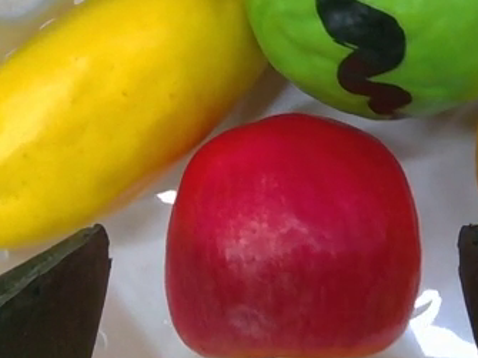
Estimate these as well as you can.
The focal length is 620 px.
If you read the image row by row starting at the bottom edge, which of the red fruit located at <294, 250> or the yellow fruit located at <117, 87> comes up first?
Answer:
the red fruit
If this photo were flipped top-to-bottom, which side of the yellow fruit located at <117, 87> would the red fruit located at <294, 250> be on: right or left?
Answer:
right
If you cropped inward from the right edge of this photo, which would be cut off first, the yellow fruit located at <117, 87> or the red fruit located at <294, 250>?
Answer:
the red fruit
